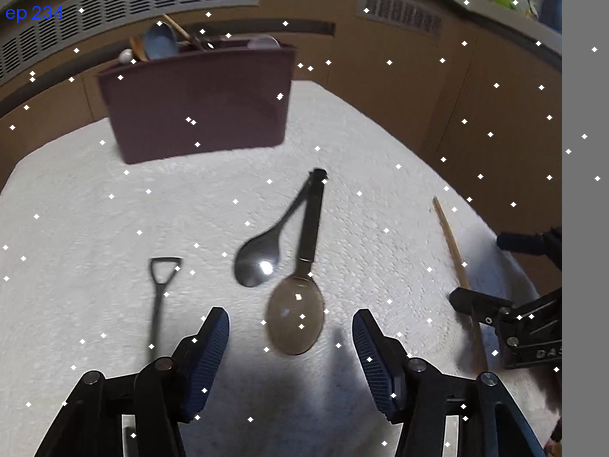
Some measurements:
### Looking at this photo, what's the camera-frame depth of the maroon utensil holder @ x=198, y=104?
Looks like 209 millimetres.

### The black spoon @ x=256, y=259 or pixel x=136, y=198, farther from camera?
The more distant is pixel x=136, y=198.

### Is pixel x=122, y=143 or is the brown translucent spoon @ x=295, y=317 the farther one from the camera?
Pixel x=122, y=143 is further.

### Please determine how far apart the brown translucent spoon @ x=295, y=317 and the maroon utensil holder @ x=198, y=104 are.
About 194 millimetres, straight-line.

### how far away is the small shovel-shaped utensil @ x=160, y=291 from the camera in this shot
It's 149 millimetres away.

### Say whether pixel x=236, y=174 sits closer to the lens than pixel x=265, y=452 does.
no

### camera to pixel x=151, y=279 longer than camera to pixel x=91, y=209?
no

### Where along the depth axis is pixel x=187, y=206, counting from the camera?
I'd estimate 199 millimetres.

